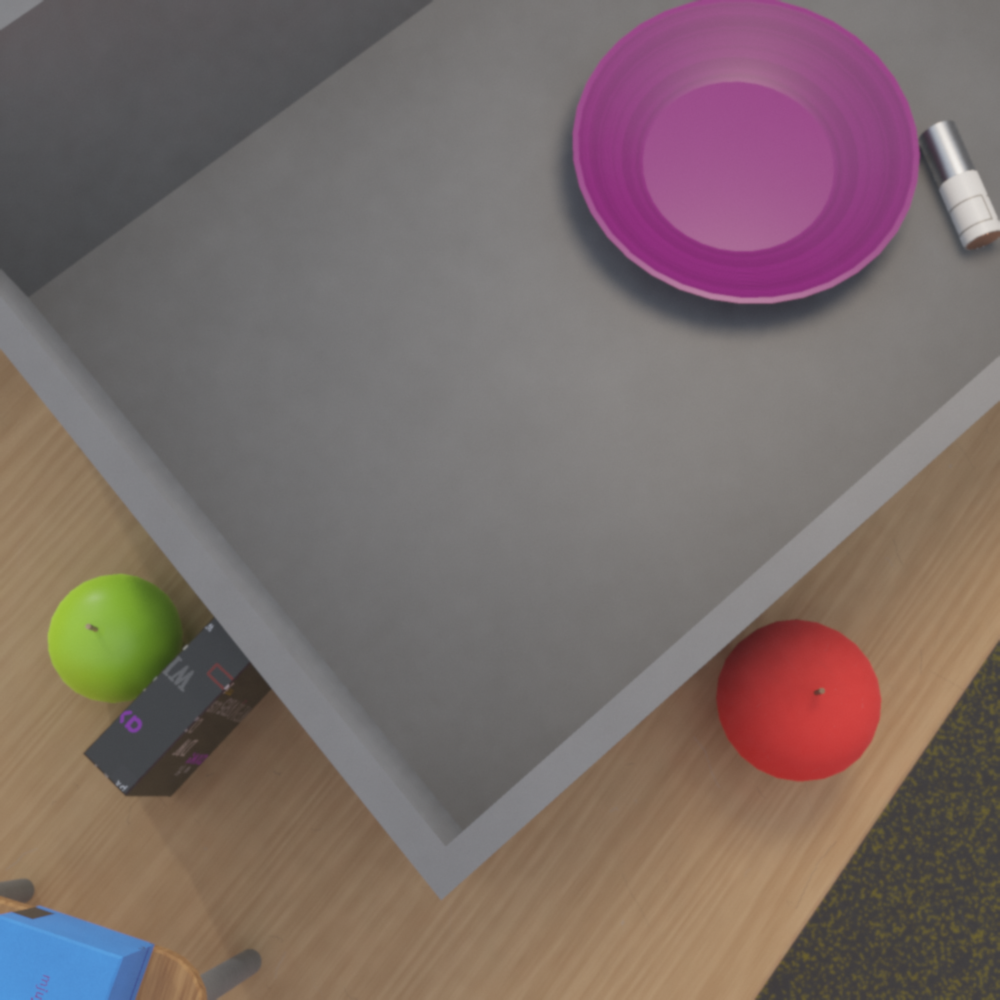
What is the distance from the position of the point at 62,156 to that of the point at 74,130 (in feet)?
0.052

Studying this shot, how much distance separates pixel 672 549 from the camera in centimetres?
59.2

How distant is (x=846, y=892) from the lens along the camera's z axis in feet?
4.283

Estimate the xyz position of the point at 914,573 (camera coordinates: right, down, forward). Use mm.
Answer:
(214, 38, 590)

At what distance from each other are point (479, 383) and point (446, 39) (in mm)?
216

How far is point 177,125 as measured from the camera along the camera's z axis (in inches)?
23.87

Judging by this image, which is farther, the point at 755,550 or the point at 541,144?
the point at 541,144

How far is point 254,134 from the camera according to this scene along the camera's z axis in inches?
25.84

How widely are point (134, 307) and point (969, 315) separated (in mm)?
458

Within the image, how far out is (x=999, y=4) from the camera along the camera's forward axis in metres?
0.673

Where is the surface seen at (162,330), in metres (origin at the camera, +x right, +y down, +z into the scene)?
(-0.185, -0.093, 0.626)

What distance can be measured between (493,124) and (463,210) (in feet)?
0.188

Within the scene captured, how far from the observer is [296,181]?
648mm

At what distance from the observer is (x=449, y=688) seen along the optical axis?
1.885 ft

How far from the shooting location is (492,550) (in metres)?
0.593

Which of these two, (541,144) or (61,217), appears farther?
(541,144)

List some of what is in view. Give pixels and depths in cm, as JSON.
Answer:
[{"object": "battery", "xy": [960, 185], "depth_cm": 62.1}]

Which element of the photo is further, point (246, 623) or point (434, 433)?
point (434, 433)
